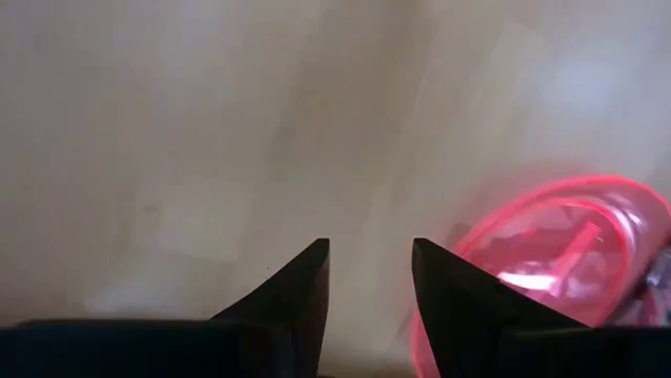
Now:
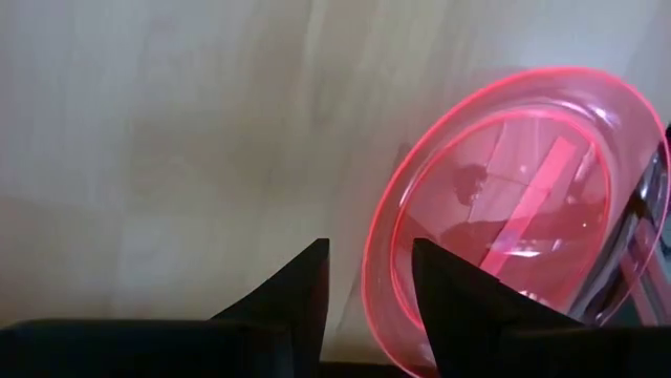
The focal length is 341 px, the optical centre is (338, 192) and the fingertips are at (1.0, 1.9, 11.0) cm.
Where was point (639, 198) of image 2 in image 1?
[645, 285]
